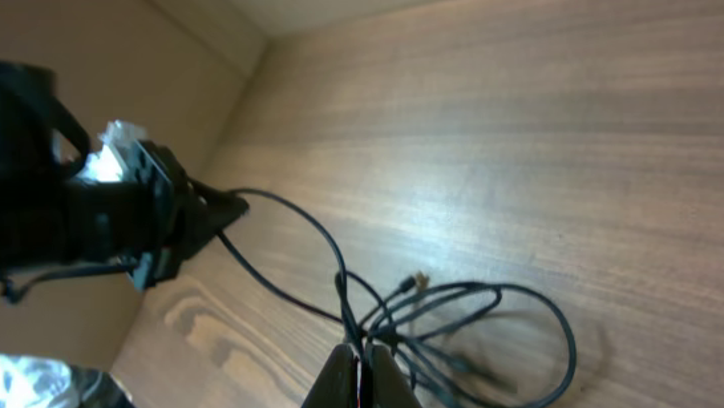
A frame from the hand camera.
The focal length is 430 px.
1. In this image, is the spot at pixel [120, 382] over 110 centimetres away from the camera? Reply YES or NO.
NO
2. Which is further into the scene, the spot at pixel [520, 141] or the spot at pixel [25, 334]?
the spot at pixel [25, 334]
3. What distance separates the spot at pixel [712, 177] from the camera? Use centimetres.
approximately 36.5 centimetres
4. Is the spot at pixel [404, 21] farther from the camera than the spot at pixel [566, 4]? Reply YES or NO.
YES
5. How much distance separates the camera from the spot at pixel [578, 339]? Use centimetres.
approximately 37.8 centimetres
